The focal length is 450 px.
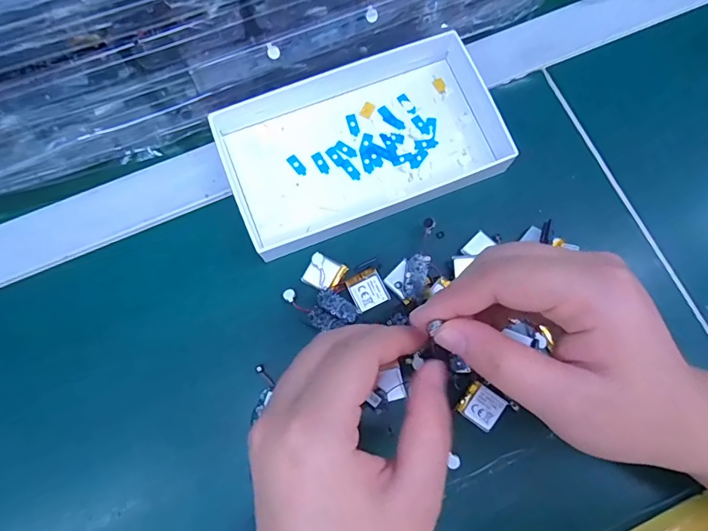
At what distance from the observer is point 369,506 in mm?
167

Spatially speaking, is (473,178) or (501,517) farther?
(473,178)

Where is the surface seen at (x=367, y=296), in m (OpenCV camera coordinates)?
(0.009, 0.019, 0.283)

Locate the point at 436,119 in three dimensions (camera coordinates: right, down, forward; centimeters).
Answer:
(5.7, -10.2, 31.4)

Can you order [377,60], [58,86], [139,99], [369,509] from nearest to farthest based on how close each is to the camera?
[369,509], [58,86], [139,99], [377,60]

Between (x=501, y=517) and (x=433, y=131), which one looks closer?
(x=501, y=517)

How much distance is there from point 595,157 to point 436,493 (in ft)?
0.83

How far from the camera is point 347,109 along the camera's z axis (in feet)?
1.03

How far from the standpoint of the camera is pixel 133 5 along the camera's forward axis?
228 millimetres

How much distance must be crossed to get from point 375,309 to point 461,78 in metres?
0.18

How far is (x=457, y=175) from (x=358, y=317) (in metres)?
0.12

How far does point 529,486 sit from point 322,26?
30.9cm

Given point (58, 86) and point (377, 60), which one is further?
point (377, 60)

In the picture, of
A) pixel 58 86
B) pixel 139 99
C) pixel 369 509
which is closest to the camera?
pixel 369 509

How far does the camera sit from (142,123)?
29.5cm

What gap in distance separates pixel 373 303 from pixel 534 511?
150 mm

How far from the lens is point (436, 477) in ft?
0.59

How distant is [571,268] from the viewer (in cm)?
16.7

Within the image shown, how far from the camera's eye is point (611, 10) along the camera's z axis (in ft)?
1.15

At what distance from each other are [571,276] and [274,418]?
123 millimetres

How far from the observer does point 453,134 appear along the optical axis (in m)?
0.31

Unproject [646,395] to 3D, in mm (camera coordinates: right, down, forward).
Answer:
(108, 48, 167)

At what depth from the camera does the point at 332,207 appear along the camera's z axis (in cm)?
30.0
